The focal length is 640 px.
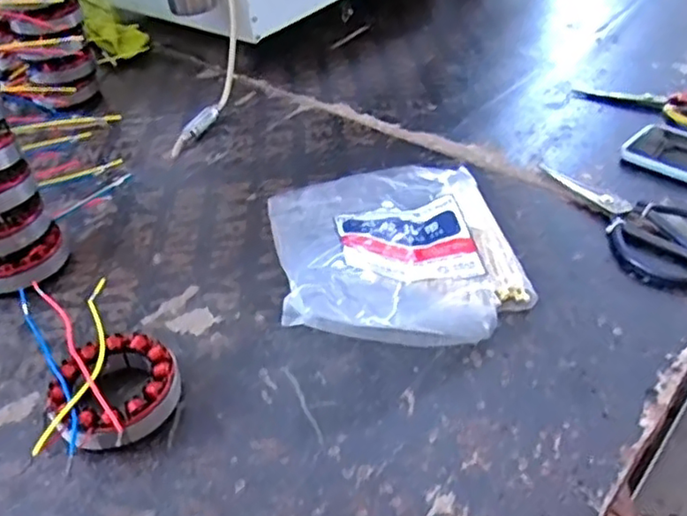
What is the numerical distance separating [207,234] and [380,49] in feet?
1.532

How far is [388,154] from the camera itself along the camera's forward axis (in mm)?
698

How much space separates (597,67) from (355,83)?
12.65 inches

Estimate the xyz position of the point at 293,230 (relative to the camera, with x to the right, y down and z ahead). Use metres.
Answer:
(-0.046, -0.026, 0.585)

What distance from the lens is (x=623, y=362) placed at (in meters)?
0.460

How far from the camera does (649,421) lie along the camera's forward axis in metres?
0.418

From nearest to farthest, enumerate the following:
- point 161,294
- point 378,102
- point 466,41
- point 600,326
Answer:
point 600,326, point 161,294, point 378,102, point 466,41

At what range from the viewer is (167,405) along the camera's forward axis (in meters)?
0.453

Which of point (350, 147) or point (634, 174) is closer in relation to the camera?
point (634, 174)

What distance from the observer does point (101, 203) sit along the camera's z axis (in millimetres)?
664

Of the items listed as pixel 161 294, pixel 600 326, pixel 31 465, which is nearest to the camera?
pixel 31 465

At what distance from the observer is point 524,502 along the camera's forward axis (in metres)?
0.385

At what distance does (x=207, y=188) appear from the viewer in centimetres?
67.6

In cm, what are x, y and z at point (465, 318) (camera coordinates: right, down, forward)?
(9.3, 4.6, 48.4)

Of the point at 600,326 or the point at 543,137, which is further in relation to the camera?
the point at 543,137

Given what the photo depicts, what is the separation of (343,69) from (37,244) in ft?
1.588

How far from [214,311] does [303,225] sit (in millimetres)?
118

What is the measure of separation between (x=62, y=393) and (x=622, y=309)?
0.419 m

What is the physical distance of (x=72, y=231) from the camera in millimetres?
636

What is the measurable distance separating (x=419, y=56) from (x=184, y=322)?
22.27 inches

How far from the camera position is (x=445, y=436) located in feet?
1.398

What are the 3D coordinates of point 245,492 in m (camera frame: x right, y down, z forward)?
(-0.062, 0.148, 0.402)

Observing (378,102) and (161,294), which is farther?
(378,102)
